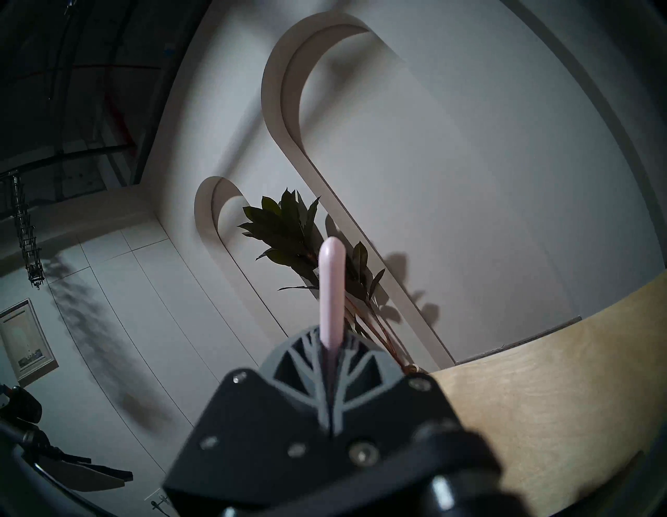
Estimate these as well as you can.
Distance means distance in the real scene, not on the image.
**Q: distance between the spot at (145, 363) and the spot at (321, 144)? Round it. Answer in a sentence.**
I'd say 7 feet.

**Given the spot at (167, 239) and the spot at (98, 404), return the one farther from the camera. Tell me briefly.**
The spot at (167, 239), I'd say.

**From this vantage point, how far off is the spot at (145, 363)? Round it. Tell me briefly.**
6 feet from the camera.

